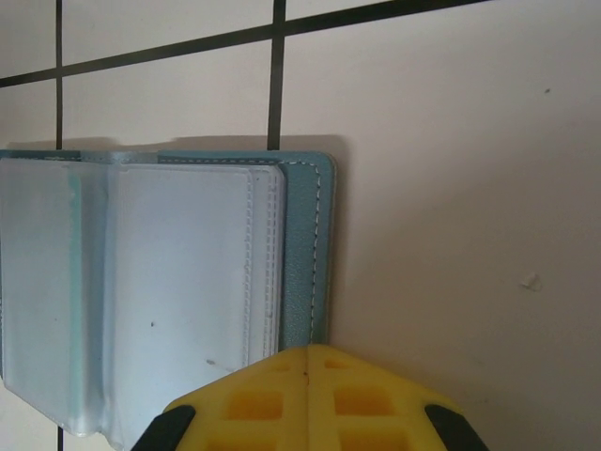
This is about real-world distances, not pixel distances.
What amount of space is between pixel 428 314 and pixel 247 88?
0.075 metres

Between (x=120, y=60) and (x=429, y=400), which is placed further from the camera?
(x=120, y=60)

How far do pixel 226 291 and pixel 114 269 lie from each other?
4.6cm

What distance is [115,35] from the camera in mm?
127

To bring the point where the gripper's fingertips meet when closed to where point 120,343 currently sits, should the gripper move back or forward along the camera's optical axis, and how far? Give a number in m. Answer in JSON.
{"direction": "forward", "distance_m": 0.029}

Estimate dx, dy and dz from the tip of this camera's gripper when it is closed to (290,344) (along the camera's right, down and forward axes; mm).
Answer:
(-4, -5, 1)

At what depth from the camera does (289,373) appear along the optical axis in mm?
76

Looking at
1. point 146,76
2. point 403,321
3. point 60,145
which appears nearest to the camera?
point 403,321

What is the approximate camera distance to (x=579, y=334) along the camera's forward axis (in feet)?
0.231

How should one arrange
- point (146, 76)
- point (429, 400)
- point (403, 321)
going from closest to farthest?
point (429, 400)
point (403, 321)
point (146, 76)

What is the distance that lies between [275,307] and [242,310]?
1.0 centimetres

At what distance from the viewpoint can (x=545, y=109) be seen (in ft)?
0.234

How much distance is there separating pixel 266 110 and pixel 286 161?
18mm

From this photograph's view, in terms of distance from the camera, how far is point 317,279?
92mm

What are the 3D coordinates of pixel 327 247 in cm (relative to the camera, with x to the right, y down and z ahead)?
(0.7, 0.4, 9.1)

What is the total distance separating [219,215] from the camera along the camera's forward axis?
10.1 cm

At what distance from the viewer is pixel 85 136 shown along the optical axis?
13.7 centimetres

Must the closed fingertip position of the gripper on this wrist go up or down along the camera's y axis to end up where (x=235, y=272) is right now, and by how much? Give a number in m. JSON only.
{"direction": "up", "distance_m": 0.023}

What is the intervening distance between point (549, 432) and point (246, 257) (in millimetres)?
76

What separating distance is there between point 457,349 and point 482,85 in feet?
0.184

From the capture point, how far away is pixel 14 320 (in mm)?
152

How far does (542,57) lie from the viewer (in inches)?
2.80

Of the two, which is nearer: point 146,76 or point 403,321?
point 403,321

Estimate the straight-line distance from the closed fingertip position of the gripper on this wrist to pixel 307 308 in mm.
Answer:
15

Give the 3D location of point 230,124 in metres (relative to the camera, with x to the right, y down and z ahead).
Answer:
(-0.020, -0.030, 0.106)

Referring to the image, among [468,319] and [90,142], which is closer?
[468,319]

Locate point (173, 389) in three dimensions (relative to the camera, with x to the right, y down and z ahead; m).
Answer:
(-0.039, 0.049, 0.113)
